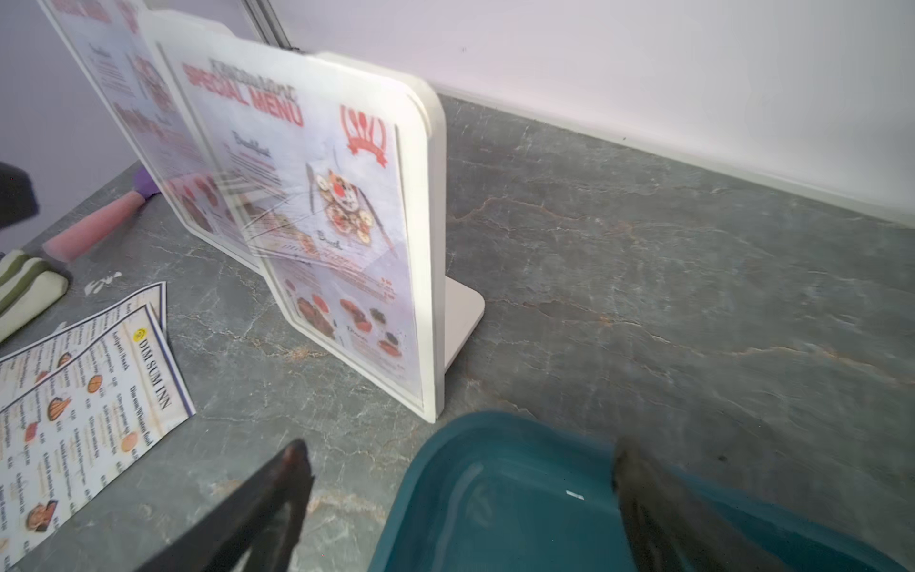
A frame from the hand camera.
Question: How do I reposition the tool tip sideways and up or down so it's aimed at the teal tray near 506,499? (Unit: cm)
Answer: right: 3.1, down: 13.3

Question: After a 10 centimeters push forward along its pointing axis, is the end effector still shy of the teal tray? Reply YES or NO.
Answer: NO

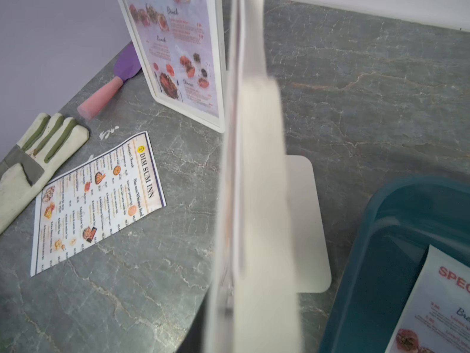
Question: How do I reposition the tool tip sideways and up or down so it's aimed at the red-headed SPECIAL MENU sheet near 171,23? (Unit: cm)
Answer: left: 7.6, up: 13.0

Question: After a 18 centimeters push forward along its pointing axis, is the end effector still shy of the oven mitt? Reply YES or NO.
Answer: YES

